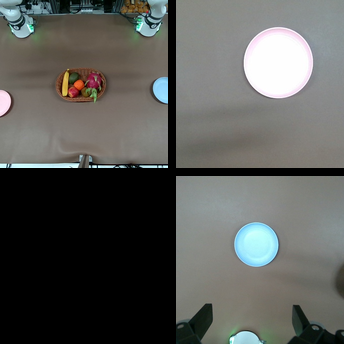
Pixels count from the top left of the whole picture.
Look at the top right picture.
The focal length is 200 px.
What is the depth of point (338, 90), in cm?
59.8
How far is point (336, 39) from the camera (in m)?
0.57
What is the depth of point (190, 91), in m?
0.61
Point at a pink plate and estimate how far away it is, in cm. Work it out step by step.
Pixel: (278, 61)
Edges: (278, 27), (278, 98)
Apparent size = 98 - 27 = 71 px
Physical size: about 19.7 cm
Distance from the camera = focal length * physical size / apparent size = 200 * 19.7 / 71 = 55.5 cm
